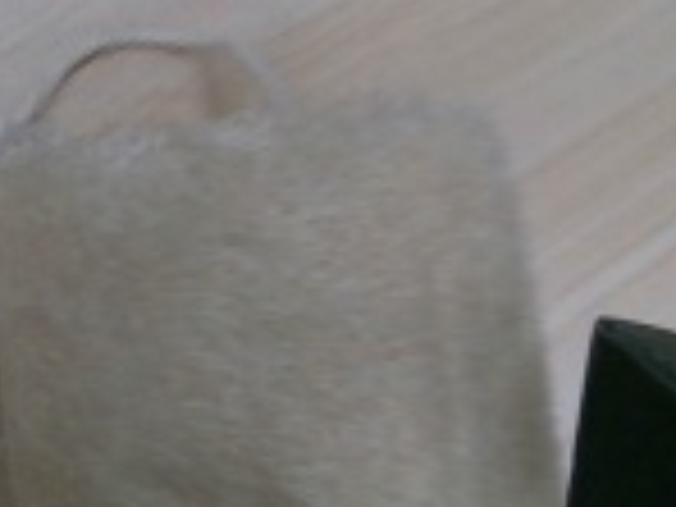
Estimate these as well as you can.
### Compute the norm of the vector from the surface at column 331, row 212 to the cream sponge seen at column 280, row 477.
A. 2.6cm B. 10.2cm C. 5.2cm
A.

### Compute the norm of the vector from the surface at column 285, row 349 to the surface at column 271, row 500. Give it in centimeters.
1.9cm

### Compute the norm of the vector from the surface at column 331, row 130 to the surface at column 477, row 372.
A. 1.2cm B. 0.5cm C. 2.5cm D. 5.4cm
C.

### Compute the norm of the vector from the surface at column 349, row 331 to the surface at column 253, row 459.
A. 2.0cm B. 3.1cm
A.

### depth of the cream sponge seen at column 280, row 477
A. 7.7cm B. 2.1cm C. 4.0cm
A.

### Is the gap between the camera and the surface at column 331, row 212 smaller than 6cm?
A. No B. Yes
A.

